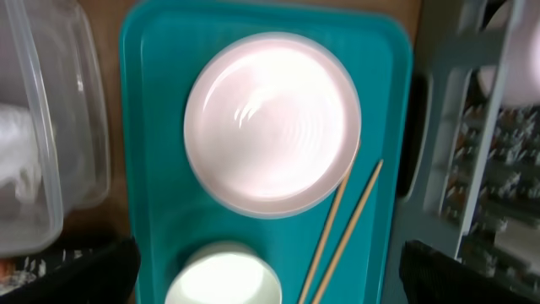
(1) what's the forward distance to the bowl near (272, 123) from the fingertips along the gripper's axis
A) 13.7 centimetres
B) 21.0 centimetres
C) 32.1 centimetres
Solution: B
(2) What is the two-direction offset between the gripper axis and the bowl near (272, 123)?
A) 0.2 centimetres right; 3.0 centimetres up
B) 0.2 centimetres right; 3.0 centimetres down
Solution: B
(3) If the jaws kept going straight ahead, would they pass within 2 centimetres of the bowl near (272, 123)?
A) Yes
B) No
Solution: B
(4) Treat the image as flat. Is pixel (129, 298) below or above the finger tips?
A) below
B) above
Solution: A
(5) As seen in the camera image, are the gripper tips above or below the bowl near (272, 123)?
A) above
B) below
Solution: B
